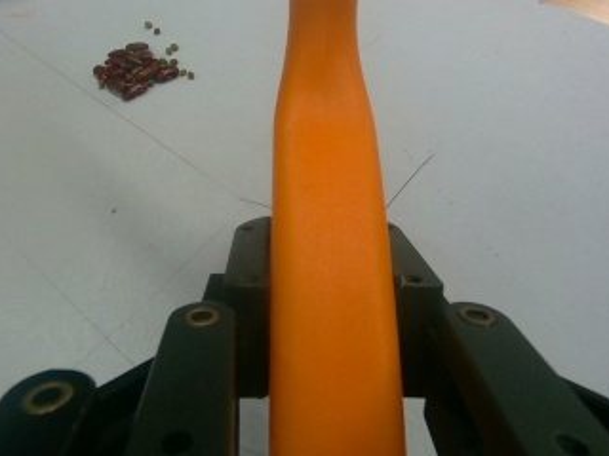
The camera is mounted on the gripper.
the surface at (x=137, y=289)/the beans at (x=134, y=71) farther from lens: The beans at (x=134, y=71)
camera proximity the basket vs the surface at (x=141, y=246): No basket in this image
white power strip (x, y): Not in this picture
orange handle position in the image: (x=335, y=249)
